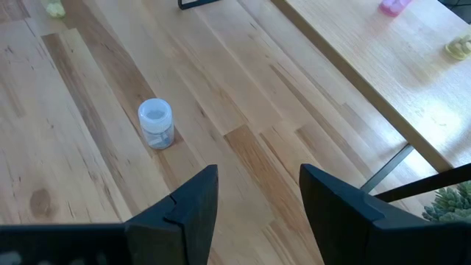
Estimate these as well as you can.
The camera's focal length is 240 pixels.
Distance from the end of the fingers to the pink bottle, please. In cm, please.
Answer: 24.6 cm.
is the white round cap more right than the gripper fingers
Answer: No.
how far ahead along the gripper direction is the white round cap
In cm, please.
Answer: 13.7 cm.
